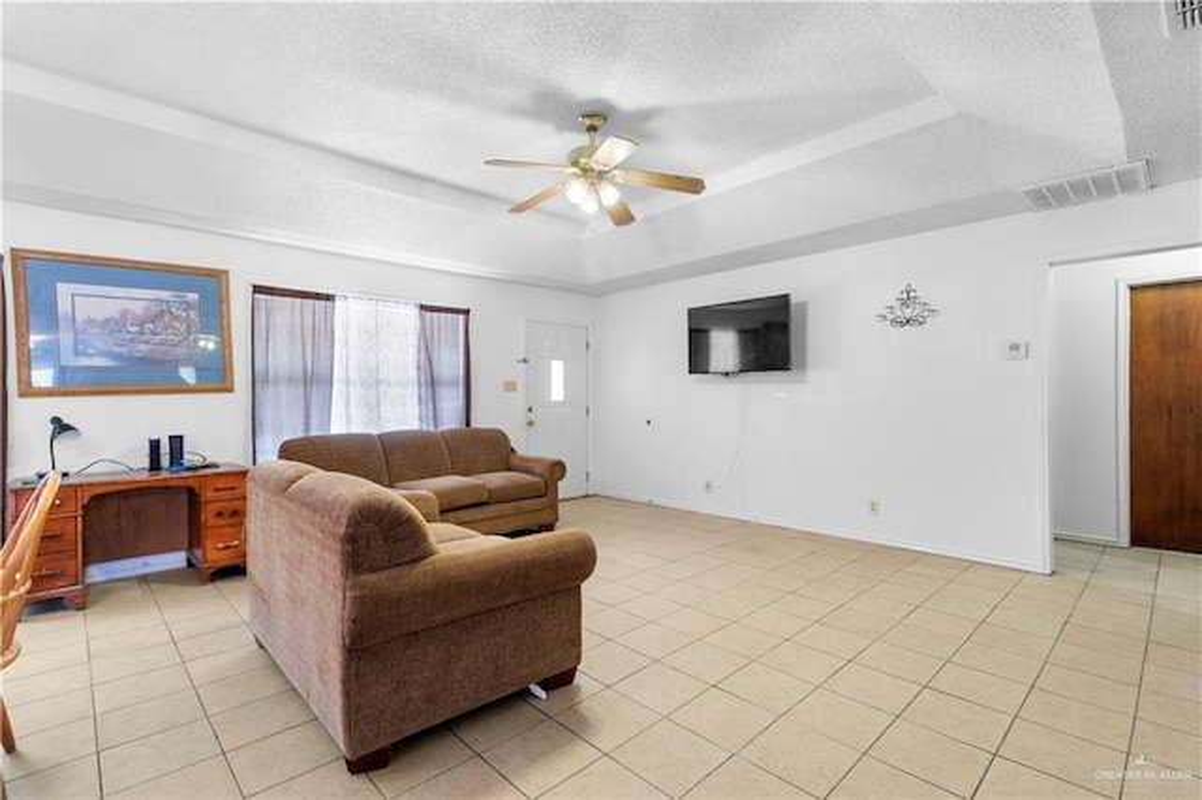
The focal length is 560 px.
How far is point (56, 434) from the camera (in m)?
3.705
